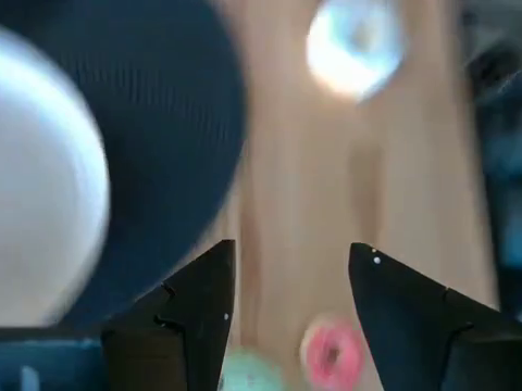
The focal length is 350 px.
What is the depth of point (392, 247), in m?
0.296
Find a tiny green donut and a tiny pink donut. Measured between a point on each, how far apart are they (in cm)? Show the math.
Tiny green donut: at (249, 374), depth ~ 22.7 cm
Tiny pink donut: at (332, 354), depth ~ 24.5 cm
Gap in the image plane ~ 5.7 cm
Depth gap = 24.5 - 22.7 = 1.8 cm
Total distance = sqrt(gap in the image plane**2 + depth gap**2) = sqrt(5.7**2 + 1.8**2) = 6.0 cm
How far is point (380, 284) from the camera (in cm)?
8.5
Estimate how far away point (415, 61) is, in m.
0.352
